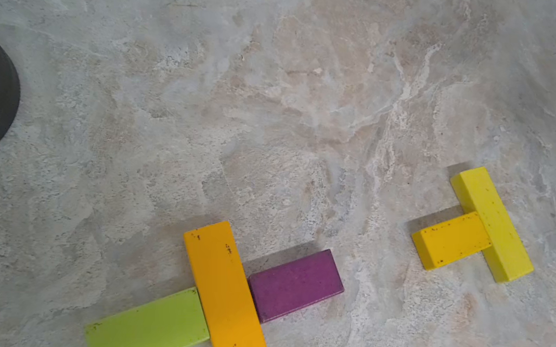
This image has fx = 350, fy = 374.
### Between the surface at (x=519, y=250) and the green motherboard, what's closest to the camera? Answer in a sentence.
I can't see the green motherboard here.

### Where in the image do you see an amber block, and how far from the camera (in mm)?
(x=225, y=303), 202 millimeters

